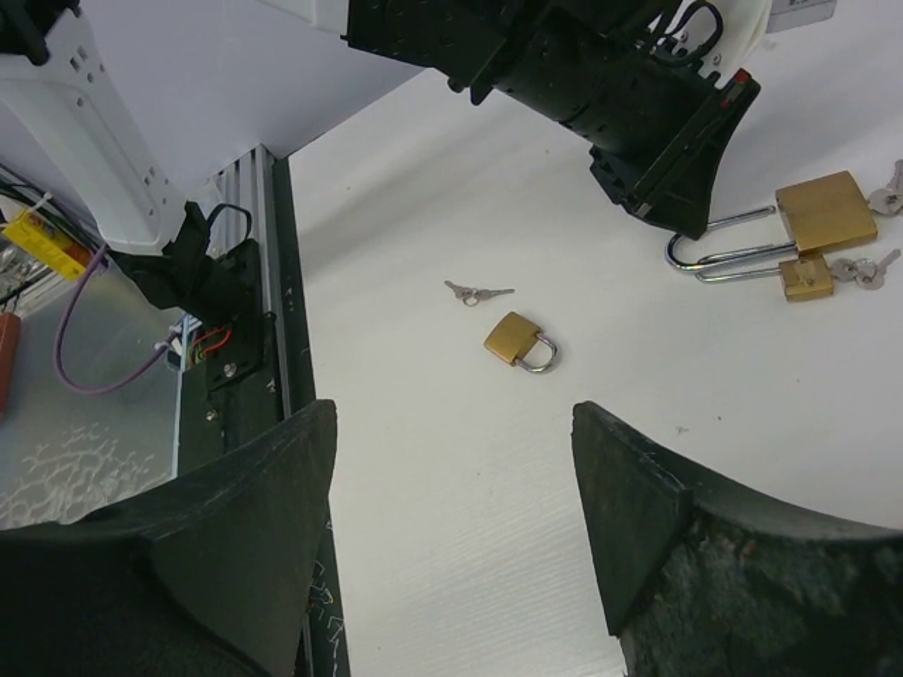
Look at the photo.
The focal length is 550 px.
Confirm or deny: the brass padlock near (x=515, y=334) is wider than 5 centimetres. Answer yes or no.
no
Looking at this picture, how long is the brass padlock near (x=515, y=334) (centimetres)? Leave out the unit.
5
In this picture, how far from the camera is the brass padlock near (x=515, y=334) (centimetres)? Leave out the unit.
43
